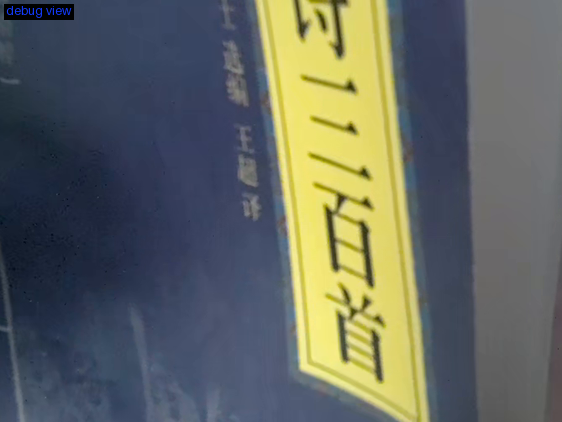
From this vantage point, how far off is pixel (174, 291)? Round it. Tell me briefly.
Along the camera's viewing axis, pixel (174, 291) is 5 inches out.

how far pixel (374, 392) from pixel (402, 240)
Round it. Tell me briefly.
distance from pixel (374, 392) to pixel (402, 240) is roughly 1 inch

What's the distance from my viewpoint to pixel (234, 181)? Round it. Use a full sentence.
In this image, the depth of pixel (234, 181) is roughly 4 inches.

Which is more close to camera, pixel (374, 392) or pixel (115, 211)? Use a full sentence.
Weighing pixel (374, 392) against pixel (115, 211) for camera distance, the nearer is pixel (374, 392).

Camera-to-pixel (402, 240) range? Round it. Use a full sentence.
In this image, the depth of pixel (402, 240) is roughly 4 inches.

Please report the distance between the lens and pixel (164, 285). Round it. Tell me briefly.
Pixel (164, 285) appears at a camera distance of 5 inches.

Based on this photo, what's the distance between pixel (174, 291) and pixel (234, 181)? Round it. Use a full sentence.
The real-world distance between pixel (174, 291) and pixel (234, 181) is approximately 1 inch.

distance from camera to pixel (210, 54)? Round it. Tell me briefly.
By my estimate, pixel (210, 54) is 4 inches from the camera.

